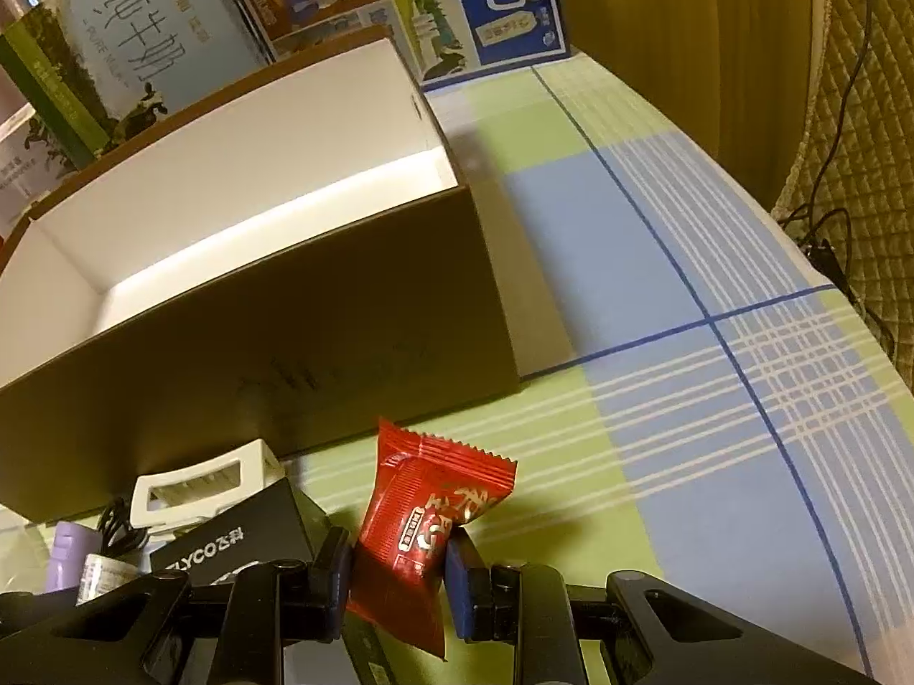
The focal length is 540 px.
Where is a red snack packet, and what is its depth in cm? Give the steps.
Position in the image: (431, 483)
Endpoints: (385, 629), (450, 441)
Span in pixels = √((450 − 385)² + (629 − 441)²) = 199 px
Real span ≈ 5.6 cm
Depth = focal length × real span / span in pixels = 540 × 5.6 / 199 = 15.2 cm
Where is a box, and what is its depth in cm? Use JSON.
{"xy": [276, 270], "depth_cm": 17.8}
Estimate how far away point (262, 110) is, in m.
0.343
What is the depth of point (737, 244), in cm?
25.7
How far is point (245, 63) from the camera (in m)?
0.389
